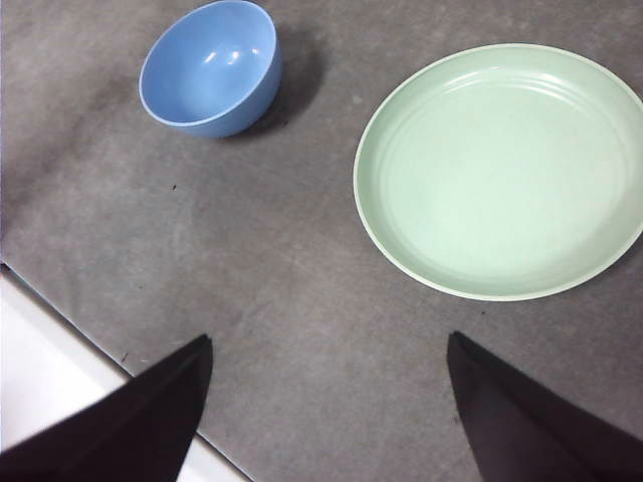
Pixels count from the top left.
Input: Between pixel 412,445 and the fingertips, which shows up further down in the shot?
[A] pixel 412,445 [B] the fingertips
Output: A
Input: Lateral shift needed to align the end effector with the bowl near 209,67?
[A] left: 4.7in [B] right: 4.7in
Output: A
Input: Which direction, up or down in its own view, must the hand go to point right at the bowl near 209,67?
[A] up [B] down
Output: A
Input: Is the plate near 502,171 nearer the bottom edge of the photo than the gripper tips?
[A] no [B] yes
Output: A
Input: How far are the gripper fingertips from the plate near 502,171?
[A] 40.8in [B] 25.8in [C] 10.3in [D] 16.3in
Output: C
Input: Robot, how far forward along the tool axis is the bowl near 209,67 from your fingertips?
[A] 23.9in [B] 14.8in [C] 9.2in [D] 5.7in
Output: B
